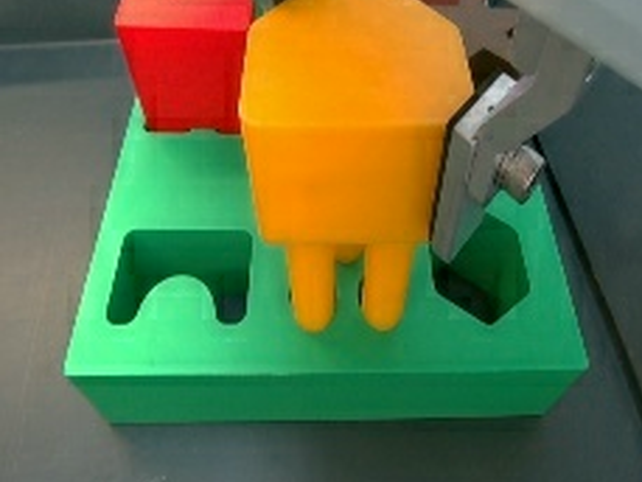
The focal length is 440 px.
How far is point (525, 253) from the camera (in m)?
0.22
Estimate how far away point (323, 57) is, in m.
0.12
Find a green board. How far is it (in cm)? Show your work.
Pixel: (186, 312)
Endpoints: (94, 256), (585, 362)
Size in the image = sqrt((585 - 94)^2 + (362 - 256)^2) = 502 px
Physical size: about 23.0 cm
Distance from the camera = focal length * physical size / size in the image = 440 * 23.0 / 502 = 20.2 cm
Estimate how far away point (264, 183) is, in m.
0.12
